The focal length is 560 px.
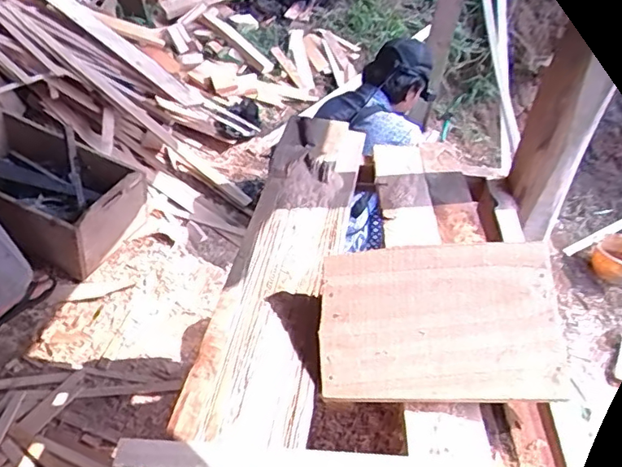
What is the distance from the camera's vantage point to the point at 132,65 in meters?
2.239

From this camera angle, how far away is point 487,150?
2.332 meters

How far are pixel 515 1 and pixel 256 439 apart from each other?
1.977 metres

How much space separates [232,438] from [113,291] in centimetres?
114.1

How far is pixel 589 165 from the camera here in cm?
234.9

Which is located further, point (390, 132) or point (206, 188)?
point (206, 188)

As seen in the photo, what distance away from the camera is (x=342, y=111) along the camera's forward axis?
1.634m

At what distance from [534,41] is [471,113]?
39.5cm

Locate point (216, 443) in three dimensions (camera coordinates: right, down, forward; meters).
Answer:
(-0.103, 0.229, 0.613)

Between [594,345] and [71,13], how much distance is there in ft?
8.069

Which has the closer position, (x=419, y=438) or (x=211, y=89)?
(x=419, y=438)

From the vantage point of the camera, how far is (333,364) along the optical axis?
68.4 cm

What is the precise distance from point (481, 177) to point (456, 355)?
0.477 m

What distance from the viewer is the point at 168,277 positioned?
1.702m

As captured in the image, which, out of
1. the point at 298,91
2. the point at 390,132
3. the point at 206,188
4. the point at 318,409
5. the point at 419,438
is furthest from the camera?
the point at 298,91

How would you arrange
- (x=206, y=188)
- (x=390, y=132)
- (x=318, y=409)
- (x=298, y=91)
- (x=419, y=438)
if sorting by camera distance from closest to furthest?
(x=419, y=438), (x=318, y=409), (x=390, y=132), (x=206, y=188), (x=298, y=91)

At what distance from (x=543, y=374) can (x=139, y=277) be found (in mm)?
1315

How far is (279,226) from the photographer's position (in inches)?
35.62

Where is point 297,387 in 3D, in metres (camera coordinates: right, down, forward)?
(-0.016, 0.187, 0.682)

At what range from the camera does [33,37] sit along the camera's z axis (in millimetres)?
2232

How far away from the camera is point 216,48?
8.181ft

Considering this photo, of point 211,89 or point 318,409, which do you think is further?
point 211,89

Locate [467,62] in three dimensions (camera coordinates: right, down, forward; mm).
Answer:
(614, -670, 2199)
